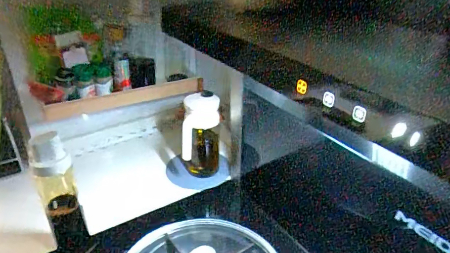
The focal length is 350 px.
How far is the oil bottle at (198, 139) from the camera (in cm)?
84.1
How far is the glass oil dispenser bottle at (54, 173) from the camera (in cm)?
60.7
